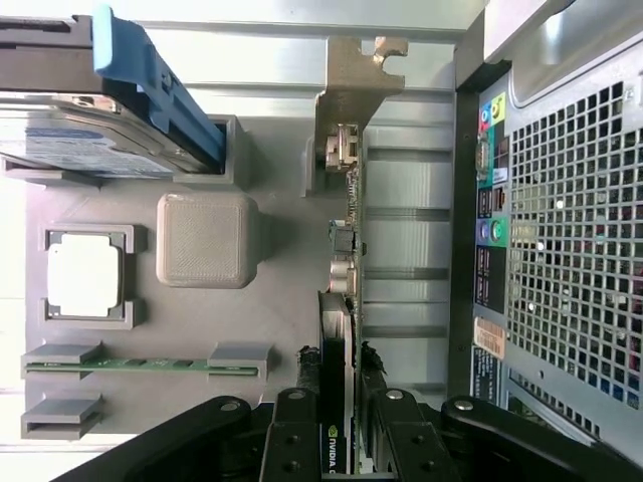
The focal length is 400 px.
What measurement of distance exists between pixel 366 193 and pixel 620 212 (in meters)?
0.150

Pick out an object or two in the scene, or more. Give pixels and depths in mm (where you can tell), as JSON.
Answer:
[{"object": "gpu", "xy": [343, 250]}, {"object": "holder", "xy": [241, 355], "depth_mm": 243}, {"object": "silvery bracket", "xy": [351, 79], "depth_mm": 116}]

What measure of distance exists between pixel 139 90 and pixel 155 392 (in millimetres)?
210

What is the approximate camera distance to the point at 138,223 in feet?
0.829

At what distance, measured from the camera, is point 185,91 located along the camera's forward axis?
0.496 ft

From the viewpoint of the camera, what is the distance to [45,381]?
0.234 metres

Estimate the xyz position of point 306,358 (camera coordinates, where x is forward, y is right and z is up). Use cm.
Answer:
(14.5, -0.5, -4.2)

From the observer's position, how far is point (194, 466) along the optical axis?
3.43 inches

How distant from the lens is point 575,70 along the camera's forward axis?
0.160 m

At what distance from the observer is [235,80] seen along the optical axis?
259mm

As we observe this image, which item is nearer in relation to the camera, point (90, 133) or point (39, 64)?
point (39, 64)

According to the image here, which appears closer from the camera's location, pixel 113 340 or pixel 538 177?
pixel 538 177

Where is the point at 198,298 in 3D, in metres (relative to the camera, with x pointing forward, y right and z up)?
(0.257, -0.079, -0.035)

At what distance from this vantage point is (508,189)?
21.0 centimetres

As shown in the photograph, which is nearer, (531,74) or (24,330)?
(531,74)

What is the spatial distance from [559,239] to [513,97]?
8.5 cm

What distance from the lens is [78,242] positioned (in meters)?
0.239

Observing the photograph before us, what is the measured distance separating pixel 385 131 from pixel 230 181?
11.1 cm
